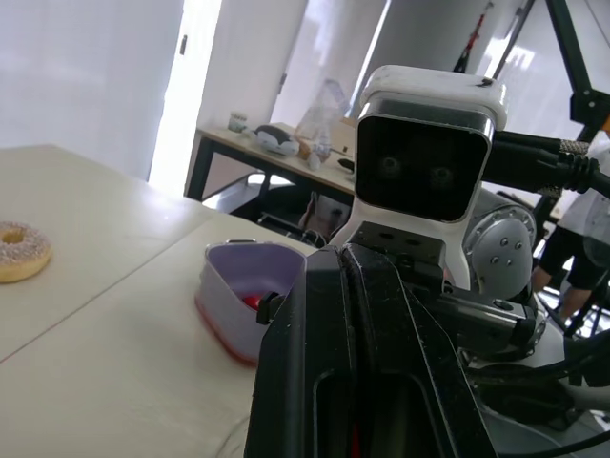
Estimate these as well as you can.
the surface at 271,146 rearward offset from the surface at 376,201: 115.7 centimetres.
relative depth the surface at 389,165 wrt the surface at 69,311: -24.9 centimetres.
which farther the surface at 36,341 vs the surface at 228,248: The surface at 228,248.
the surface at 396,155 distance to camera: 12.4 centimetres.
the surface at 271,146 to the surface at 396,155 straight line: 121.3 centimetres.
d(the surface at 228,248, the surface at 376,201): 34.9 centimetres.
